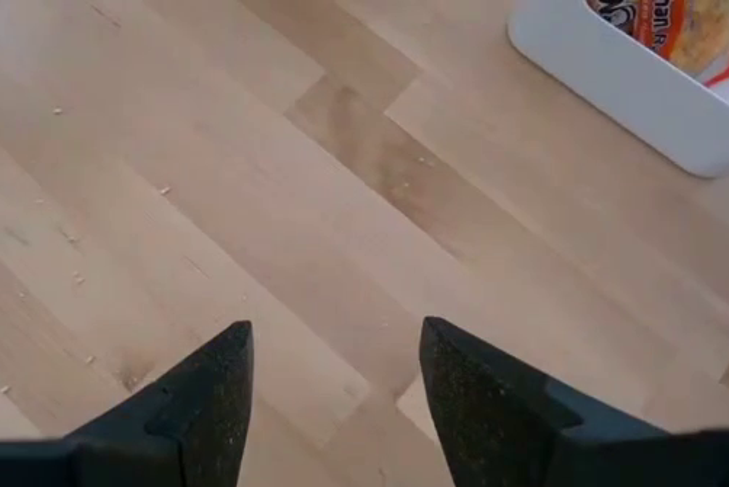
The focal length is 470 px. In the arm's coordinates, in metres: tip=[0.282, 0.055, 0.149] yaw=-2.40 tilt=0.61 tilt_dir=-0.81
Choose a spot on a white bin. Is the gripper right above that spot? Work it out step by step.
White bin: at (616, 80)
Where the gripper would land: (318, 366)
Offset right in the picture ≈ 0.188 m
Offset up in the picture ≈ 0.175 m
Picture right, in the arm's axes = (cos(yaw), sin(yaw)) = (cos(-2.40), sin(-2.40)) = (-0.737, -0.675)
Picture up, in the arm's axes = (-sin(yaw), cos(yaw)) = (0.675, -0.737)
Move = offset right × picture right + offset up × picture up = 0.188 × (-0.737, -0.675) + 0.175 × (0.675, -0.737) = (-0.020, -0.256) m
Target = tip + move = (0.282, 0.055) + (-0.020, -0.256) = (0.262, -0.201) m
Distance to move = √((-0.020)² + (-0.256)²) = 0.257 m
Lined up (within 0.02 m)? 0.257 ≥ 0.02, so no
